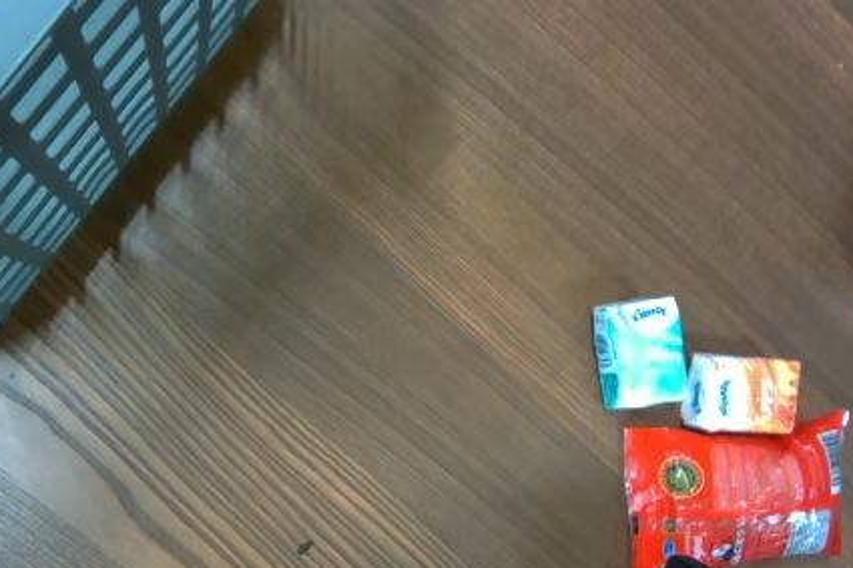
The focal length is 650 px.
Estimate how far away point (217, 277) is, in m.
0.431
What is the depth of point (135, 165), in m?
0.423
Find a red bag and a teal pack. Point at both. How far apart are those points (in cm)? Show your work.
Red bag: at (733, 494), depth ≈ 44.6 cm
Teal pack: at (635, 324), depth ≈ 43.8 cm
Difference across the image ≈ 13.8 cm
Depth difference = 44.6 - 43.8 = 0.8 cm
Total distance = sqrt(difference across the image^2 + depth difference^2) = sqrt(13.8^2 + 0.8^2) = 13.8 cm
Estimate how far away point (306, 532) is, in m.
0.441
